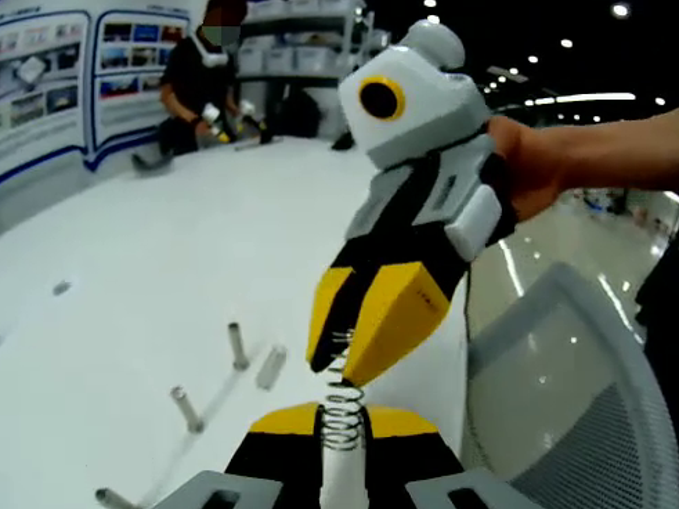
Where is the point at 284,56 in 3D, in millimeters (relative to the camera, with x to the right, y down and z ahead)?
(-474, -1746, 2121)

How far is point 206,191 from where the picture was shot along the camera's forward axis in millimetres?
731

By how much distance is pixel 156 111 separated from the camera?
1928 mm

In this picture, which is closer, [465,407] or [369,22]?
[465,407]

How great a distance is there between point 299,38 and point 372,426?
160.03 inches

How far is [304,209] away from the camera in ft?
2.203

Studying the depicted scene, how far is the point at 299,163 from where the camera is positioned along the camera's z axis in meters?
1.094

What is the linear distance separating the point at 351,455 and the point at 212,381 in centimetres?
15.4

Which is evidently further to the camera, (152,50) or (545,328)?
(152,50)

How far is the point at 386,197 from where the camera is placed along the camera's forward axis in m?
0.162

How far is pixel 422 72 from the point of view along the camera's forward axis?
0.410ft

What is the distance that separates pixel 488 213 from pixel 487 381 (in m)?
0.270

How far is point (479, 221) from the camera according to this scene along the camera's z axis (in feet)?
0.363

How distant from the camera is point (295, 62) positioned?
212.6cm

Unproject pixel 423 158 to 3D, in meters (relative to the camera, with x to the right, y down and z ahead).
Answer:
(0.048, -0.056, 0.158)

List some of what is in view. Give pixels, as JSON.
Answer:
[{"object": "spring", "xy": [339, 412]}]

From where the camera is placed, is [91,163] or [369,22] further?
[369,22]

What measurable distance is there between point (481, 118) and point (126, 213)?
0.744m
